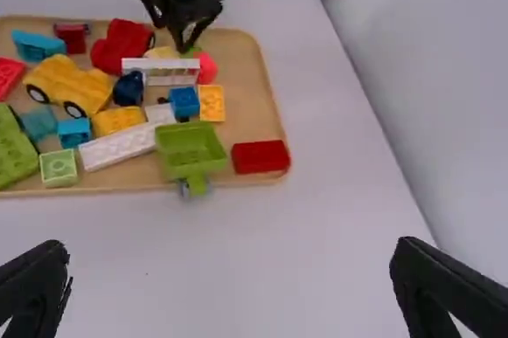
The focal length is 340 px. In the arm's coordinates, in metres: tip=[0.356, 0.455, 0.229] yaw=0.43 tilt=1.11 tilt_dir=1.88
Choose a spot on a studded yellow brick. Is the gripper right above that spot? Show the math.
Studded yellow brick: at (117, 120)
Going straight down, the gripper lands: below the image
Gap right in the image ≈ -0.079 m
Gap up in the image ≈ 0.219 m
Image right, in the arm's axes = (cos(yaw), sin(yaw)) = (cos(0.43), sin(0.43)) = (0.909, 0.417)
Image up, in the arm's axes = (-sin(yaw), cos(yaw)) = (-0.417, 0.909)
Move = gap right · image right + gap up · image up = -0.079 · (0.909, 0.417) + 0.219 · (-0.417, 0.909) = (-0.163, 0.166) m
Goal = tip + move = (0.356, 0.455) + (-0.163, 0.166) = (0.193, 0.621) m
Distance to move = √((-0.163)² + 0.166²) = 0.233 m
Lined up (within 0.02 m)? 0.233 ≥ 0.02, so no
